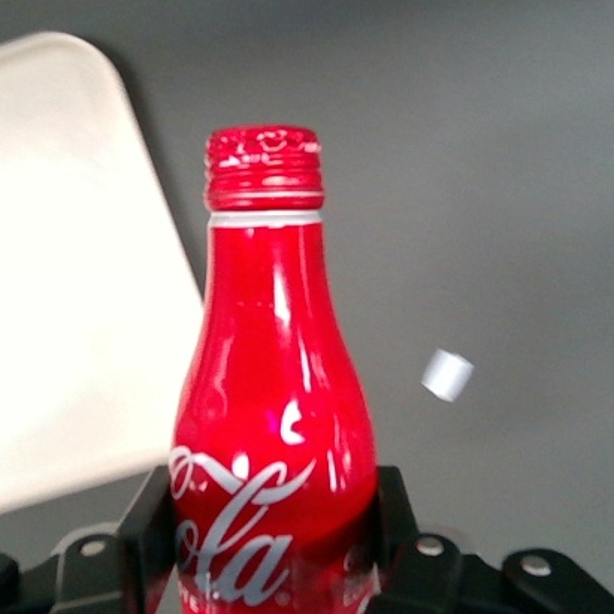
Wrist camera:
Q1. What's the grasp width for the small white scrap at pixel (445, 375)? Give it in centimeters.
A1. 3.0 cm

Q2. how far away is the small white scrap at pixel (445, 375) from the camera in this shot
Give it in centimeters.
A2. 38.7 cm

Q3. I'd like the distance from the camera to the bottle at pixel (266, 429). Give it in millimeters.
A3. 125 mm

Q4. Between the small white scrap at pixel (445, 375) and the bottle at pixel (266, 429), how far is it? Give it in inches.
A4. 11.1 in

